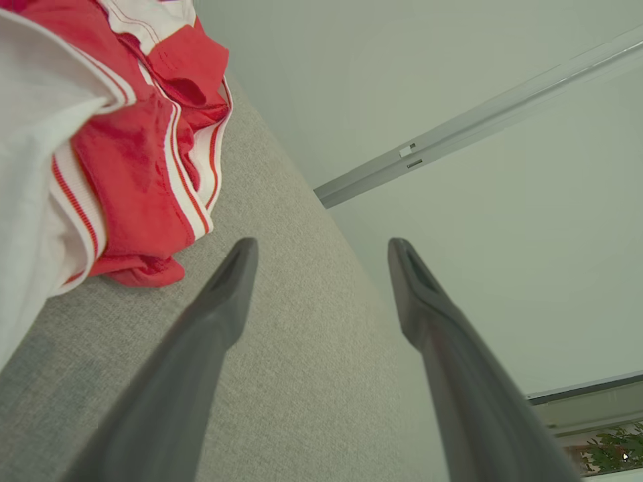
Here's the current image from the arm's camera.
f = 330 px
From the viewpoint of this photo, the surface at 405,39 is 591 mm away.
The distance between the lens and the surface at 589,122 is 648 mm.
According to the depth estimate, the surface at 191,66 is 205 mm from the camera.
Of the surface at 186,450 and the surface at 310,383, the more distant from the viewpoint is the surface at 310,383.
